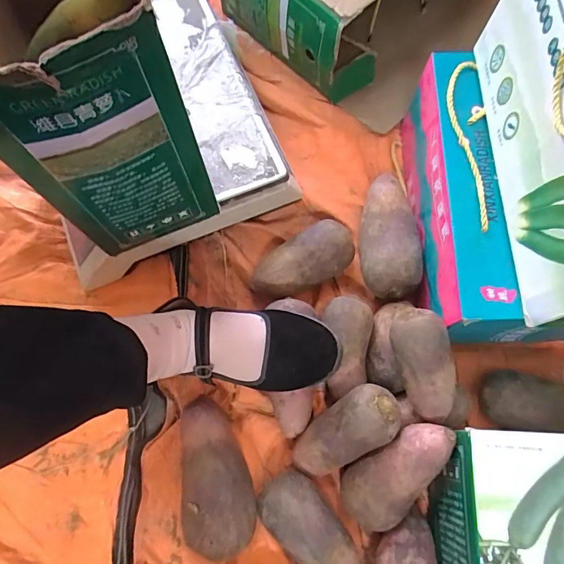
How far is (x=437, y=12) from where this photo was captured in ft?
2.35

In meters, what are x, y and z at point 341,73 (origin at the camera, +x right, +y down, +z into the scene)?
(0.085, -0.293, 0.594)

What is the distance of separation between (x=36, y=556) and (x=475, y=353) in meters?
0.58

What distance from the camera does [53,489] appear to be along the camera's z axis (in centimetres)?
49.4

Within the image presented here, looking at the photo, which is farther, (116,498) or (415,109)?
(415,109)

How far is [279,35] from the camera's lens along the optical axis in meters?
0.63

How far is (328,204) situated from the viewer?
0.60 metres

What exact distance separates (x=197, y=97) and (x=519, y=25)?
0.37m

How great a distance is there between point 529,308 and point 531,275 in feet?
0.11

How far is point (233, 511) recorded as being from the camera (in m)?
0.41

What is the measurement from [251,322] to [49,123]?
252 mm

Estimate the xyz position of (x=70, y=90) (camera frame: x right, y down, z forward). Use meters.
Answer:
(-0.124, -0.112, 0.249)

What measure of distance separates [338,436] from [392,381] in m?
0.10

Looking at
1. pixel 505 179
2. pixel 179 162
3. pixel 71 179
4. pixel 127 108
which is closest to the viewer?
pixel 127 108

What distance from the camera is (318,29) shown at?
1.817 feet

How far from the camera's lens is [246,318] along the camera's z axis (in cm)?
44.4

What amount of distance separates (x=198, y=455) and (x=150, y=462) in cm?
9.5

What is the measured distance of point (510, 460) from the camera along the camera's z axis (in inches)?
14.67

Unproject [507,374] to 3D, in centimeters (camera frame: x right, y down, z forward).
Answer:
(27.0, 11.1, 48.4)

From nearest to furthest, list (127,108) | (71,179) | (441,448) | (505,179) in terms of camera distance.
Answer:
(127,108)
(71,179)
(441,448)
(505,179)

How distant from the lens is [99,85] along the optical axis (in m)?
0.26

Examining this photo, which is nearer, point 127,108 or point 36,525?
point 127,108

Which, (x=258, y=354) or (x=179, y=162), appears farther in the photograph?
(x=258, y=354)
